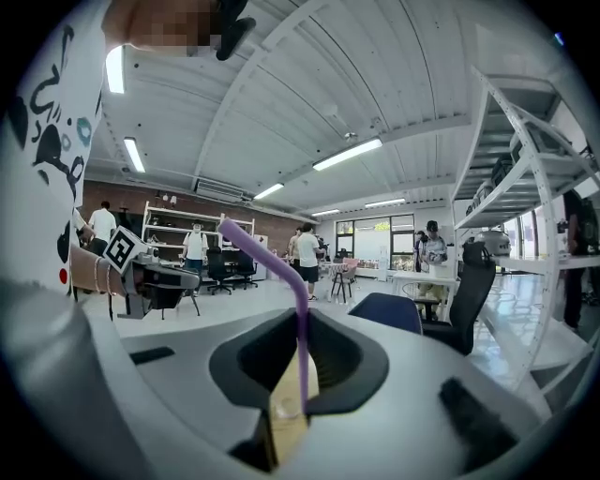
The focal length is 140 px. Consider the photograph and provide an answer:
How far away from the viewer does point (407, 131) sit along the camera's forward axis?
1.52m

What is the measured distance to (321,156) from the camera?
8.661 feet

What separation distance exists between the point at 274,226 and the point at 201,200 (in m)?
2.83

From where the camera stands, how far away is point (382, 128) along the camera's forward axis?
1.71 metres

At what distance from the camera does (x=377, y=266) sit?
16.881 feet

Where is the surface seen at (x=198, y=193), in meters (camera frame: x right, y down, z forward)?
(-3.203, -1.388, 3.638)

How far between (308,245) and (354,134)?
2.06 metres

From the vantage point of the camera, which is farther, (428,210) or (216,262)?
(428,210)

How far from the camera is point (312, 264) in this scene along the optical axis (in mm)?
2888

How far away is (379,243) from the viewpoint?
5.06m

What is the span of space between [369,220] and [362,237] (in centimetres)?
72.9

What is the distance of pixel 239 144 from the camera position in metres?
2.24

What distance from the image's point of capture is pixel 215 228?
4137mm

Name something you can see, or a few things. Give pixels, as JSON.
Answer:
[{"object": "thin purple bendy plastic straw", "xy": [300, 320]}]

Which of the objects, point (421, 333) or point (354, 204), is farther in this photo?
point (354, 204)

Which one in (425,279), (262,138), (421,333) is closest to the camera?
(421,333)

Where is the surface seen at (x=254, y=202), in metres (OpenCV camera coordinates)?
(-1.809, -1.375, 5.015)

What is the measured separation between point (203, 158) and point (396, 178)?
4429 mm
